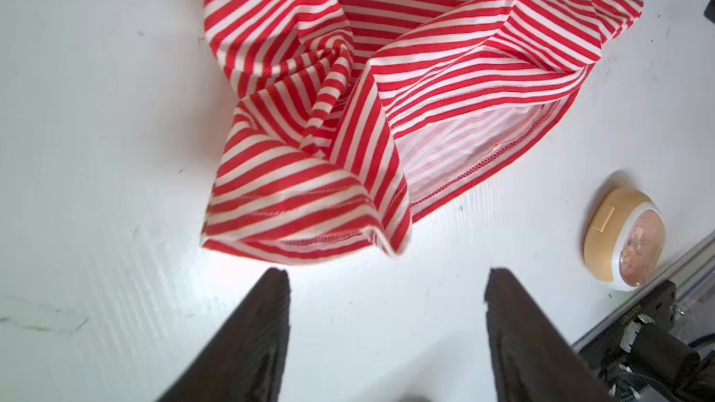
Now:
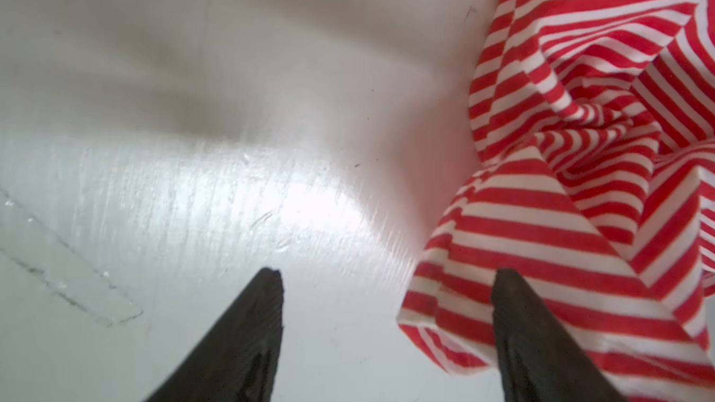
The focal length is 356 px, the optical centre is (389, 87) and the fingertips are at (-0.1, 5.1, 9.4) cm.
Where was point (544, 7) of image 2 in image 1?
[207, 24]
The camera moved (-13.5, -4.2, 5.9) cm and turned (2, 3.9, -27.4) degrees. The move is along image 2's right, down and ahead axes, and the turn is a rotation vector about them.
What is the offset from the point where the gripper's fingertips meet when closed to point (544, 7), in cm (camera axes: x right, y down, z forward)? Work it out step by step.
In image 1: (207, 24)
Lens distortion: small
Without the rotation = (207, 24) rotated by (-2, -3.9, 27.4) degrees = (227, -50)
Shift in x = 227 - 544 = -317 px
Pixels from centre = 227 - 389 = -162 px
Depth = (focal length · move right - pixels from centre · move ahead) / shift = (356 · (-13.5) - (-162) · 5.9) / (-317) = (-4806 - (-955.8)) / (-317) = -3850.2 / (-317) = 12.1 cm
Right of the camera ≈ 5.3 cm
Down from the camera ≈ -2.5 cm
From the fingertips = (right, down, depth) - fingertips = (5.3, -2.5, 12.1) - (-0.1, 5.1, 9.4) = (5.4, -7.6, 2.7) cm
Between the fingers? no
